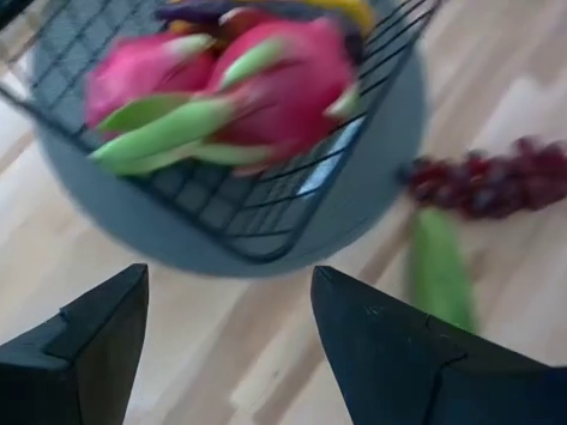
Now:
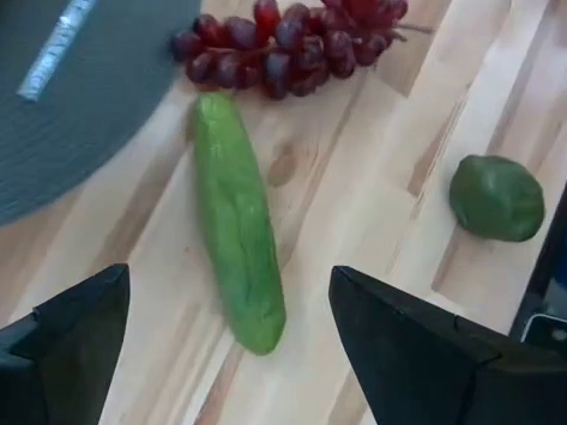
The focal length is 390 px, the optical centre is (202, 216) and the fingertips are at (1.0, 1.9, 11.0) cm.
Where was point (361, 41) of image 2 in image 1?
[551, 186]
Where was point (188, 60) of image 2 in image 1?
[412, 184]
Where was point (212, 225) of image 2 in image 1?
[427, 302]
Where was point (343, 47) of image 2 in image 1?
[538, 189]
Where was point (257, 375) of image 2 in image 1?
out of view
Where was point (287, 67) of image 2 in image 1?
[492, 199]
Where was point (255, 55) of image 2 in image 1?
[466, 187]
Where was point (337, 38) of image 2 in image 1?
[533, 183]
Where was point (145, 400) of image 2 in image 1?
out of view
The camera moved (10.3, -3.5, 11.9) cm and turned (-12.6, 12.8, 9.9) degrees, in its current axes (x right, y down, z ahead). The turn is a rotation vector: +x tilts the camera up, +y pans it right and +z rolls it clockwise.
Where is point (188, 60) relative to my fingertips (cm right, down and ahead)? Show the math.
Match in image 1: (412, 184)
Lens distortion: small
Without the rotation = (412, 184) rotated by (12.6, -12.8, -9.9) degrees = (302, 74)
Parallax in x = 302 - 188 = 114 px
Pixels from centre = 302 - 202 = 100 px
Depth = (focal length · move right - pixels from centre · move ahead) / parallax = (390 · 10.3 - 100 · 11.9) / 114 = (4017 - 1190) / 114 = 2827 / 114 = 24.8 cm
Right of the camera = (x - centre x) · depth / focal length = (188 - 202) · 24.8 / 390 = -0.9 cm
Down from the camera = (y - centre y) · depth / focal length = (60 - 216) · 24.8 / 390 = -9.9 cm
From the fingertips = (right, down, depth) - fingertips = (-0.9, -9.9, 24.8) - (1.0, 1.9, 11.0) = (-1.9, -11.8, 13.8) cm
Would closing now pinch that exact spot? no
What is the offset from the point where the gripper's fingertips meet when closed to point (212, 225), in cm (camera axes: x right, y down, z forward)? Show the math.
Match in image 1: (427, 302)
Lens distortion: small
Without the rotation = (427, 302) rotated by (12.6, -12.8, -9.9) degrees = (324, 183)
Parallax in x = 324 - 212 = 112 px
Pixels from centre = 324 - 202 = 122 px
Depth = (focal length · move right - pixels from centre · move ahead) / parallax = (390 · 10.3 - 122 · 11.9) / 112 = (4017 - 1451.8) / 112 = 2565.2 / 112 = 22.9 cm
Right of the camera = (x - centre x) · depth / focal length = (212 - 202) · 22.9 / 390 = 0.6 cm
Down from the camera = (y - centre y) · depth / focal length = (225 - 216) · 22.9 / 390 = 0.5 cm
From the fingertips = (right, down, depth) - fingertips = (0.6, 0.5, 22.9) - (1.0, 1.9, 11.0) = (-0.4, -1.4, 11.9) cm
Would closing now pinch that exact spot? no
